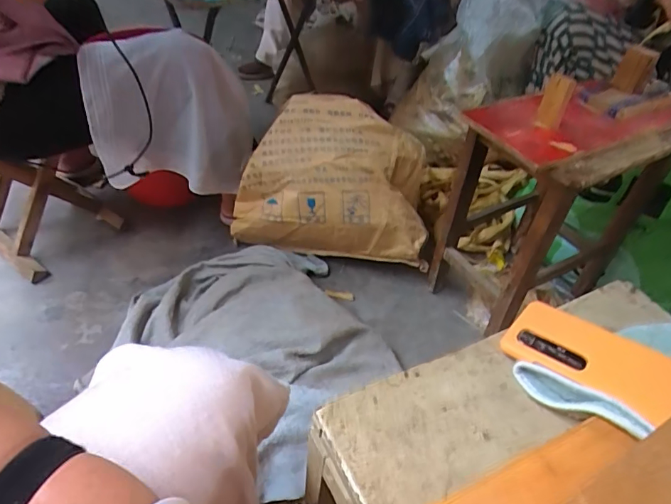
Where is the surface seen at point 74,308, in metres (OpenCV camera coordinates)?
(-0.551, 0.119, 0.968)

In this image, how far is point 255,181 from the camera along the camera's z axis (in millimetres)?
981

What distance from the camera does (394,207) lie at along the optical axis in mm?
1003

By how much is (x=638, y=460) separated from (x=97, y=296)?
1.013 m

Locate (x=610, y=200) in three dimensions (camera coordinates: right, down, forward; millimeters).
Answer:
(589, -109, 979)

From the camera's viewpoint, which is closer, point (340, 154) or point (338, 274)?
point (340, 154)

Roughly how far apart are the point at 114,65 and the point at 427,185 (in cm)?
82.4

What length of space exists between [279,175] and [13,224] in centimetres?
72.2

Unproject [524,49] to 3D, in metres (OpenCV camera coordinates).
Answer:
(0.528, -0.564, 1.274)

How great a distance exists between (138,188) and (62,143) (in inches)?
11.24

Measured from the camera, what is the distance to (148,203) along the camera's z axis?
1.191m

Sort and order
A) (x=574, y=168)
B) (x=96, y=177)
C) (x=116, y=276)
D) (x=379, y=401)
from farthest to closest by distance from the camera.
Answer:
(x=96, y=177), (x=116, y=276), (x=574, y=168), (x=379, y=401)

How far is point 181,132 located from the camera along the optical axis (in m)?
1.018

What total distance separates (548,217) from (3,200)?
1.148m

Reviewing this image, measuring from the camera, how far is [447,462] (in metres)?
0.321

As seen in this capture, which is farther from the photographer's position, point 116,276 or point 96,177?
point 96,177

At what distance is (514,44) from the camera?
4.140 feet

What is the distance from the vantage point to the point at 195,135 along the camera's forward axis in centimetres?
100.2

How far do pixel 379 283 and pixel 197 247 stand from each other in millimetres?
451

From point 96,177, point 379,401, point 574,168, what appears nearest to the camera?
point 379,401

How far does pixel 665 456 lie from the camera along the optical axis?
168mm

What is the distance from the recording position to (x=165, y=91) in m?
0.913

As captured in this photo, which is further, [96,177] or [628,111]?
[96,177]
